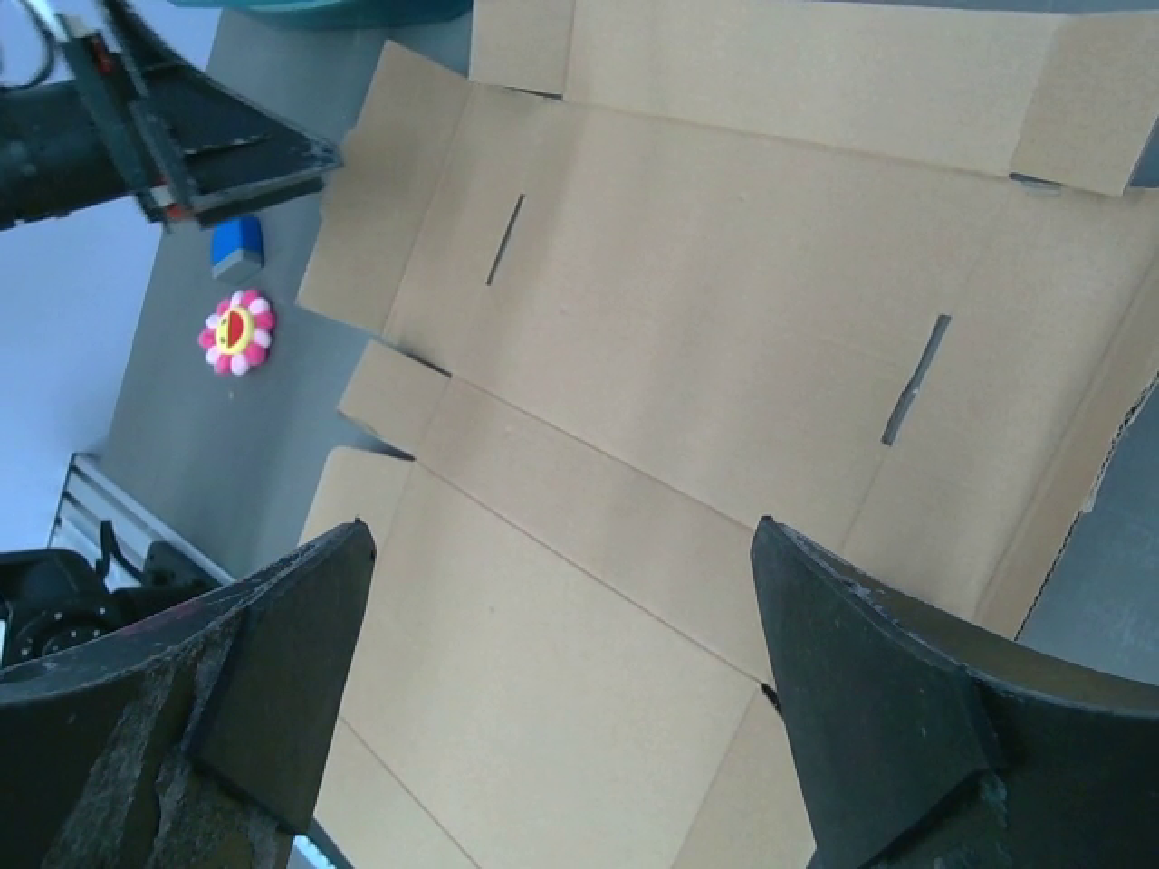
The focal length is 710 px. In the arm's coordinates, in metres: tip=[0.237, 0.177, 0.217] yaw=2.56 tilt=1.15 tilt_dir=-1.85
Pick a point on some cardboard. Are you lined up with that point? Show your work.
Cardboard: at (1036, 95)
Going straight down, the gripper lands at: (816, 559)
Gap right in the image ≈ 0.103 m
Gap up in the image ≈ 0.187 m
Image right, in the arm's axes = (cos(yaw), sin(yaw)) = (cos(2.56), sin(2.56)) = (-0.836, 0.549)
Image up, in the arm's axes = (-sin(yaw), cos(yaw)) = (-0.549, -0.836)
Move = gap right × image right + gap up × image up = 0.103 × (-0.836, 0.549) + 0.187 × (-0.549, -0.836) = (-0.189, -0.100) m
Target = tip + move = (0.237, 0.177) + (-0.189, -0.100) = (0.048, 0.077) m
Length of the move = √((-0.189)² + (-0.100)²) = 0.214 m
Lined up (within 0.02 m)? 0.214 ≥ 0.02, so no
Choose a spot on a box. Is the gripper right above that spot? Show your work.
Box: at (665, 330)
Going straight down, the gripper lands at: (816, 559)
Gap right in the image ≈ -0.071 m
Gap up in the image ≈ 0.119 m
Image right, in the arm's axes = (cos(yaw), sin(yaw)) = (cos(2.56), sin(2.56)) = (-0.836, 0.549)
Image up, in the arm's axes = (-sin(yaw), cos(yaw)) = (-0.549, -0.836)
Move = gap right × image right + gap up × image up = -0.071 × (-0.836, 0.549) + 0.119 × (-0.549, -0.836) = (-0.006, -0.138) m
Target = tip + move = (0.237, 0.177) + (-0.006, -0.138) = (0.231, 0.039) m
Length of the move = √((-0.006)² + (-0.138)²) = 0.138 m
Lined up (within 0.02 m)? 0.138 ≥ 0.02, so no
